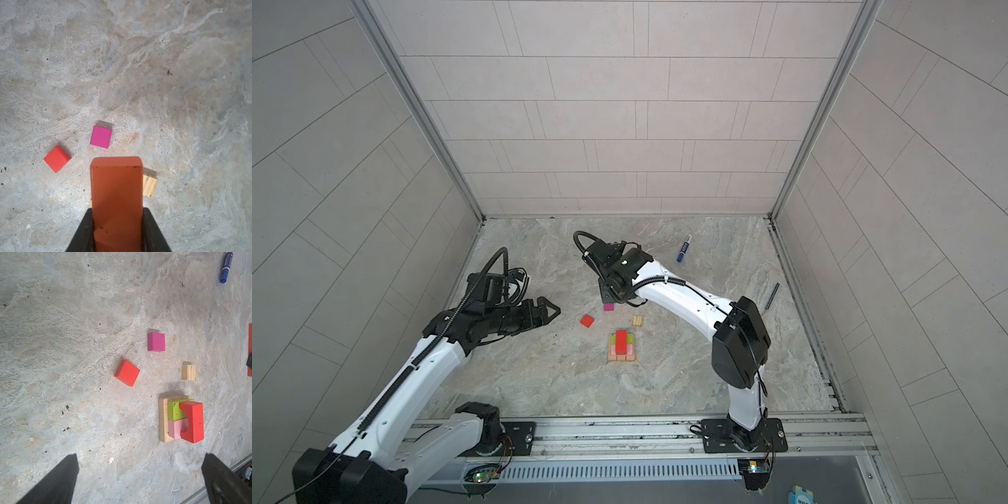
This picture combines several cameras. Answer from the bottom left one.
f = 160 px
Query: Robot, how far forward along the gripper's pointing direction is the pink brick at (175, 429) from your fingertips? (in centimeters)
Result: Approximately 14.8 centimeters.
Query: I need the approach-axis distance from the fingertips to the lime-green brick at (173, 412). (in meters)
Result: Approximately 0.161 meters.
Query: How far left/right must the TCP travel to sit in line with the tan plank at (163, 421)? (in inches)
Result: Right 1.8 inches.
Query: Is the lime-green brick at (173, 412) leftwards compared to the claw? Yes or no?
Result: No.
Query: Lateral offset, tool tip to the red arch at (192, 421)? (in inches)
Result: Right 3.5 inches.
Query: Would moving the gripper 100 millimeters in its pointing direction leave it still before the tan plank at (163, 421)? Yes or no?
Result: Yes.
